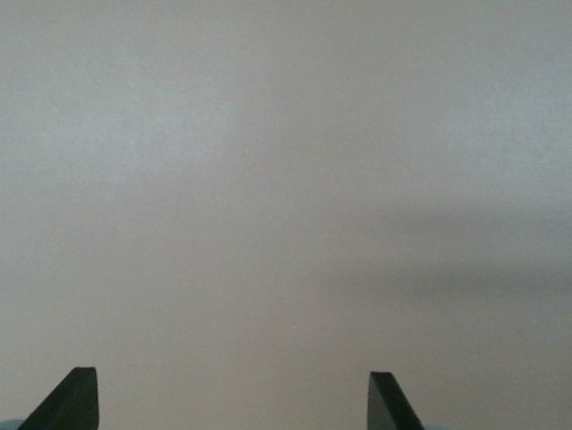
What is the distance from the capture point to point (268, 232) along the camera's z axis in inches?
25.01

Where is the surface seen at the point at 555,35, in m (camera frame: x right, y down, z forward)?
(0.348, -0.233, 0.613)

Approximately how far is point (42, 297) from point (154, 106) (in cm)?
31.9

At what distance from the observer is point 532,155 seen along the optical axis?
627 millimetres

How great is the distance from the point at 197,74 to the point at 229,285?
292 mm

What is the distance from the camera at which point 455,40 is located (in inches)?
24.14

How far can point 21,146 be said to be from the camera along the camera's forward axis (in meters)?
0.622

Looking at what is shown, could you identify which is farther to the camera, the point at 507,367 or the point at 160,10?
the point at 507,367

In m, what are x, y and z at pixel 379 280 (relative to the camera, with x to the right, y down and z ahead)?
(0.128, 0.091, 0.642)

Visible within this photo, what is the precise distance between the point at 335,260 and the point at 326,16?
1.068 ft

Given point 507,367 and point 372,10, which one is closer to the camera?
point 372,10

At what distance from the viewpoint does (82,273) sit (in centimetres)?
63.9

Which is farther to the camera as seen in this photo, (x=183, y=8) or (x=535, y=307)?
(x=535, y=307)

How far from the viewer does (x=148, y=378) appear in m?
0.654

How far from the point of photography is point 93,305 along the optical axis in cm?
64.4

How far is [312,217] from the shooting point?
634mm

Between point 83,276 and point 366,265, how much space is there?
0.399m

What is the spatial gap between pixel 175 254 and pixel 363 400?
0.340 m

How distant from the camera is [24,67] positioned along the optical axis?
0.612 metres

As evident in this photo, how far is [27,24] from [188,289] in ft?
1.386

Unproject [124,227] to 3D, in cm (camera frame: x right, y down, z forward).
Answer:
(-22.7, 1.7, 63.3)
